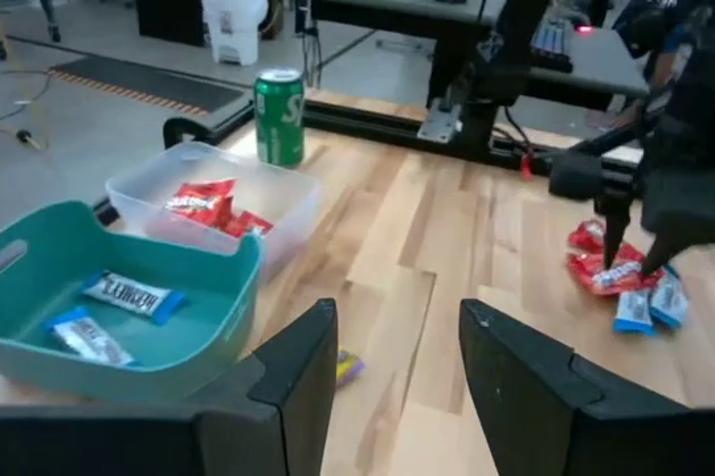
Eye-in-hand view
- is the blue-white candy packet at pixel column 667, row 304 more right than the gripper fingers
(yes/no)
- yes
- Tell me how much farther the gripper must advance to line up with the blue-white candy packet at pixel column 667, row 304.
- The gripper's remaining advance to be level with the blue-white candy packet at pixel column 667, row 304 is 27.8 cm.
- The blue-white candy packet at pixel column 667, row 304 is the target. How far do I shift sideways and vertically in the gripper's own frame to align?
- To line the gripper up with the blue-white candy packet at pixel column 667, row 304 in its own frame, it should move 29.1 cm to the right and 14.6 cm down.
